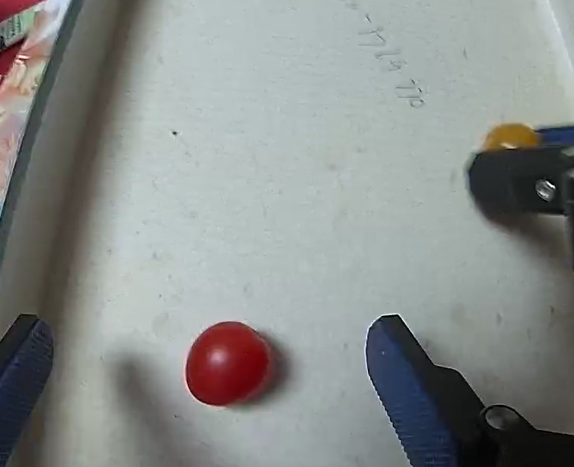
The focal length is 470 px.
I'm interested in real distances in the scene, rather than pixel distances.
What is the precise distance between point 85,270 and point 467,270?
0.408ft

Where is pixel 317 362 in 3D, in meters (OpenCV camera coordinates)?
(0.010, 0.038, 0.138)

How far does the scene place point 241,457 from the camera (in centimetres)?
12.9

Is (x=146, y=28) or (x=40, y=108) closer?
(x=40, y=108)

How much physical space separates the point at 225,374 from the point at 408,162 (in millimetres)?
92

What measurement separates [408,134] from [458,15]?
69mm

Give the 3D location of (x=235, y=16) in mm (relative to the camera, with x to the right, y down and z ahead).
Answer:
(-19, -87, 176)

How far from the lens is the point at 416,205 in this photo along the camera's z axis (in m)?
0.15

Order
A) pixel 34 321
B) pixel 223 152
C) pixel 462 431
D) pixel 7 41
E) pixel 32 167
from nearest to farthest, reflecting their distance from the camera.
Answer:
pixel 462 431 < pixel 34 321 < pixel 32 167 < pixel 223 152 < pixel 7 41

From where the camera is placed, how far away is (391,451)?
131 millimetres

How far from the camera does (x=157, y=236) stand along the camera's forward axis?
0.485 feet

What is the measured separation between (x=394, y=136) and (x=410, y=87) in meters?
0.02

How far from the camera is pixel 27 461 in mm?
124

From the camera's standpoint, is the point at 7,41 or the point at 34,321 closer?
the point at 34,321

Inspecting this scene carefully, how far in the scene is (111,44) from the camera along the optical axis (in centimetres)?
16.7

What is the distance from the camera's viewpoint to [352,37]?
0.17m

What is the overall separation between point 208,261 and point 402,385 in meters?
0.07

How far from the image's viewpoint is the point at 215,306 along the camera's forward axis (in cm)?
14.2

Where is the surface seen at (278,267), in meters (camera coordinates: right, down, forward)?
(-0.002, 0.011, 0.146)

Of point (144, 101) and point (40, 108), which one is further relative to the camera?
point (144, 101)

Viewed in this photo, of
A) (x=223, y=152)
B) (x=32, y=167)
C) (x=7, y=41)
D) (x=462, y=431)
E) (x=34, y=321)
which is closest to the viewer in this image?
(x=462, y=431)

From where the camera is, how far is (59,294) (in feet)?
0.46

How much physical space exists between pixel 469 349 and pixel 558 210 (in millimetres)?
52
